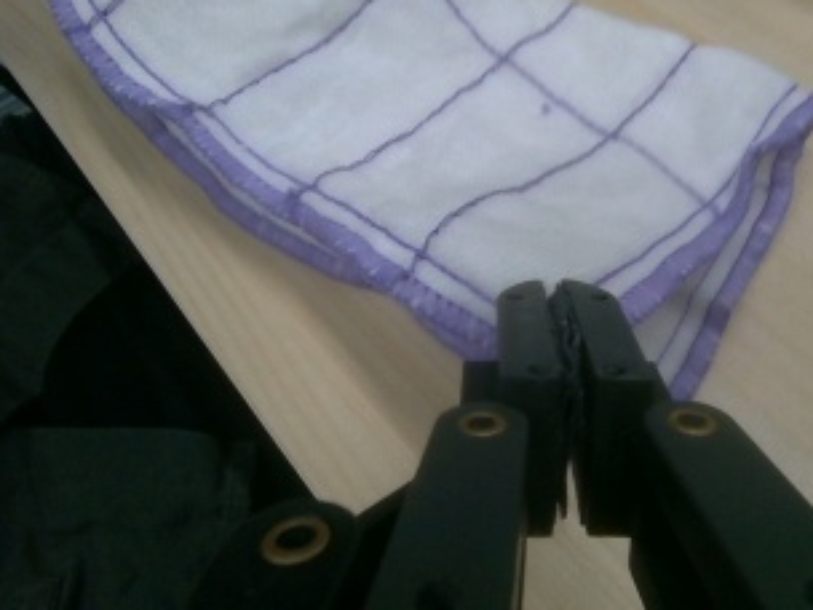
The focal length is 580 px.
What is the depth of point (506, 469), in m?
0.063
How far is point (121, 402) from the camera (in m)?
0.254
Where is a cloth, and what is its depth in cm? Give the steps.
Position in the image: (466, 137)
Opposite edges: (54, 11), (758, 259)
Size in the image = sqrt((758 - 54)**2 + (259 - 11)**2) = 746 px
True size ~ 23.9 cm
Distance = focal length * true size / size in the image = 580 * 23.9 / 746 = 18.6 cm
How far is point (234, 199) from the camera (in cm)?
17.7
